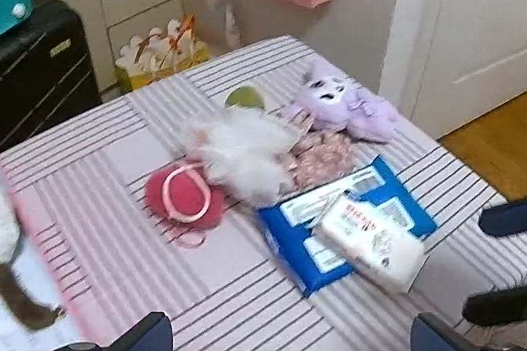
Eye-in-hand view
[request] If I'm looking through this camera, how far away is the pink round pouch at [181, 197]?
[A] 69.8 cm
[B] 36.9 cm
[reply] [B]
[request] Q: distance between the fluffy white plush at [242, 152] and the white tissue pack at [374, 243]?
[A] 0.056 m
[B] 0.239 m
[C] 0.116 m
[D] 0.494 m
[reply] [C]
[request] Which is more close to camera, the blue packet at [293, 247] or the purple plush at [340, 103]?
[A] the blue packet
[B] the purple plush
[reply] [A]
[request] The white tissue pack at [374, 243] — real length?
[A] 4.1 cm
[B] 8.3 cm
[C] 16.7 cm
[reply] [B]
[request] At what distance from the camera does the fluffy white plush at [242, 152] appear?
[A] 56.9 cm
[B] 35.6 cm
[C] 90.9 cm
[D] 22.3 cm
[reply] [B]
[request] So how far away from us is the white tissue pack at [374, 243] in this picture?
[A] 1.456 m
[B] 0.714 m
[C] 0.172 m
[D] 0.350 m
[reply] [D]
